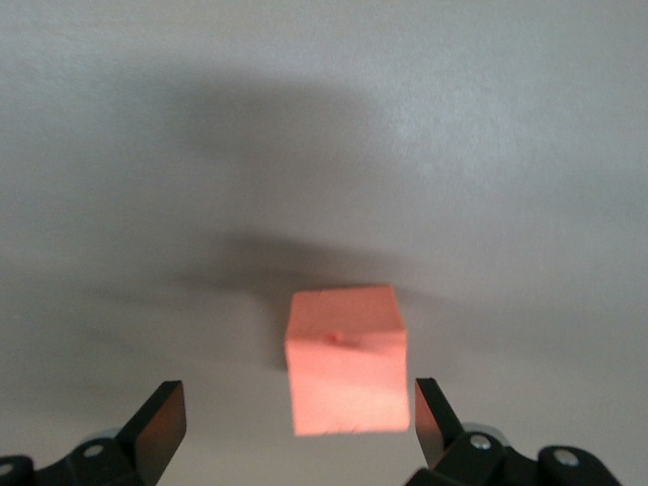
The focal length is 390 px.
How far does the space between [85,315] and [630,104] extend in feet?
1.165

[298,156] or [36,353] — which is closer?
[298,156]

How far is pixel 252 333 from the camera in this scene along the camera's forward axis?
0.864 ft

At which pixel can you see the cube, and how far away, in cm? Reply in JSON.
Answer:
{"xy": [347, 373], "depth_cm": 20.0}

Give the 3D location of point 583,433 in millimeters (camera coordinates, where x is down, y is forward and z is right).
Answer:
(136, 278, 184)

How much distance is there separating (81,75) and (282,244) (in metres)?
0.148

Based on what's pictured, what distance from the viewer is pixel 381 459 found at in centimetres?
29.2

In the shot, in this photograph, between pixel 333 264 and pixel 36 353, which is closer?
pixel 333 264

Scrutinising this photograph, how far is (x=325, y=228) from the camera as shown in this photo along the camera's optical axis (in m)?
0.239

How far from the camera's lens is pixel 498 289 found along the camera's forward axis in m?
0.246

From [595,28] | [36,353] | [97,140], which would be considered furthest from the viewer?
[36,353]

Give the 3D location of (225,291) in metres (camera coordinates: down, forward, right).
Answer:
(0.030, 0.255, -0.066)

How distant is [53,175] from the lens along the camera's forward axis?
0.773 ft

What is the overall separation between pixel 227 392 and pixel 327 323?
117 mm

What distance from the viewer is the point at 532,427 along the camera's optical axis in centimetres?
27.8

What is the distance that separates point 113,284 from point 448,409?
0.224 metres

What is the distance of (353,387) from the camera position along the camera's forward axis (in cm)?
20.2

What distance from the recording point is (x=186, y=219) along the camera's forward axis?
241mm
